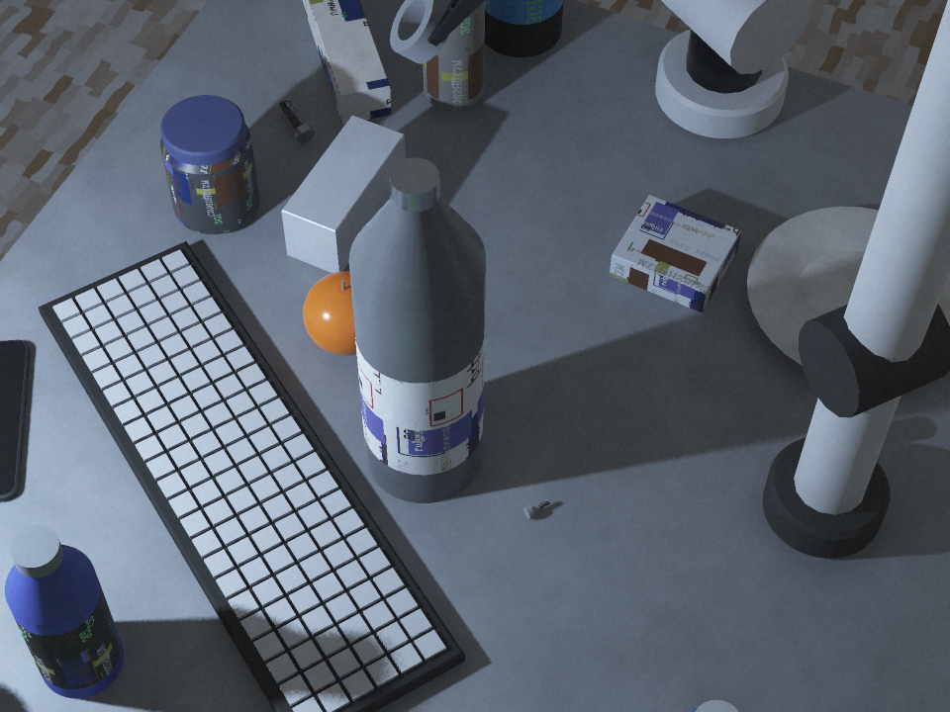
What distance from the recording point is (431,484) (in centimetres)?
122.1

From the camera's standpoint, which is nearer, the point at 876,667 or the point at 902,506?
the point at 876,667

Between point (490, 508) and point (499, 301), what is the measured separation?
7.63 inches

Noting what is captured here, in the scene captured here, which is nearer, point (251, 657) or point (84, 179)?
point (251, 657)

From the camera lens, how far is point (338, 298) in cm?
127.8

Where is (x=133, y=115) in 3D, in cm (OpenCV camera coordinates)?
(-29.9, -21.1, 147.1)

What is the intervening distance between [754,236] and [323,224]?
0.358 m

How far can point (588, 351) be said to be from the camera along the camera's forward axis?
1324 mm

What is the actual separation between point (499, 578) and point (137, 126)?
541 mm

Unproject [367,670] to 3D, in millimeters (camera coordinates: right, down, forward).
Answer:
(-73, 215, 1148)

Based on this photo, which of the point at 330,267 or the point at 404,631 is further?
the point at 330,267

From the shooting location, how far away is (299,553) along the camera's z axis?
1.198 m

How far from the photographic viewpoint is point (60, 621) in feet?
3.480

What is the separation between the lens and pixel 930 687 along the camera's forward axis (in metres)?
1.158

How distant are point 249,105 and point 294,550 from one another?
0.461 metres

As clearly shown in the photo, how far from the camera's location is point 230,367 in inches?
51.03

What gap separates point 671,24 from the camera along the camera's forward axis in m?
2.492
